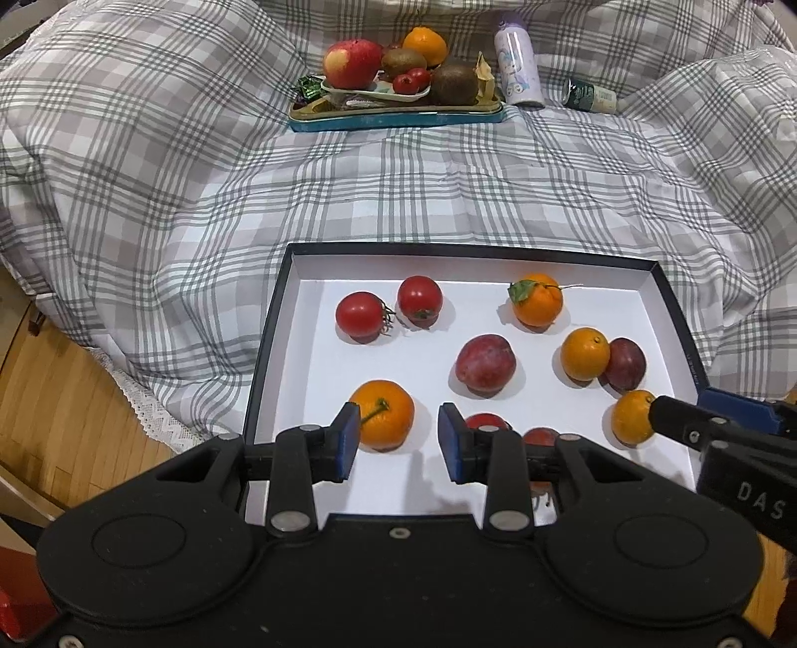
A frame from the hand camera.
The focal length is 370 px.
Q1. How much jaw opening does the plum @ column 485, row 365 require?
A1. 3.9 cm.

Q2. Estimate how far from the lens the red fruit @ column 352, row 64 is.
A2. 38.1 cm.

